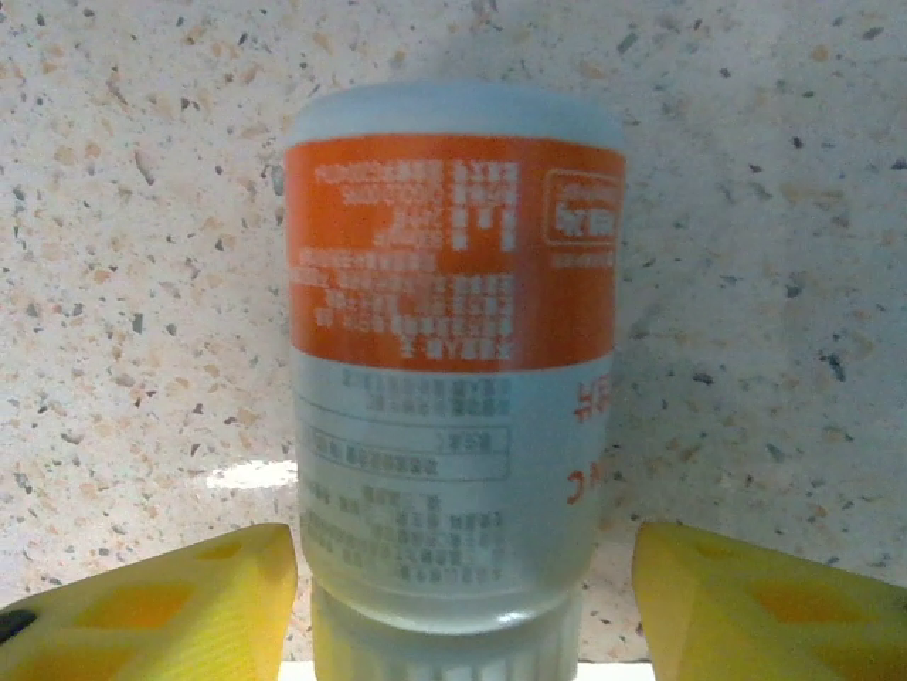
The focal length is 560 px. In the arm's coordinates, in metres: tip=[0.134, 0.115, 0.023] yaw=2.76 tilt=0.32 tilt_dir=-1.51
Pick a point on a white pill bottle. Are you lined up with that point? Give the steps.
White pill bottle: at (454, 284)
Spot straight below the gripper: (463, 552)
Error right in the image: about 0.004 m
Error up in the image: about 0.047 m
Image right, in the arm's axes = (cos(yaw), sin(yaw)) = (cos(2.76), sin(2.76)) = (-0.928, 0.372)
Image up, in the arm's axes = (-sin(yaw), cos(yaw)) = (-0.372, -0.928)
Move = error right * image right + error up * image up = 0.004 * (-0.928, 0.372) + 0.047 * (-0.372, -0.928) = (-0.021, -0.042) m
Target = tip + move = (0.134, 0.115) + (-0.021, -0.042) = (0.113, 0.073) m
Length of the move = sqrt((-0.021)^2 + (-0.042)^2) = 0.047 m
Lined up (within 0.02 m)? 0.047 >= 0.02, so no
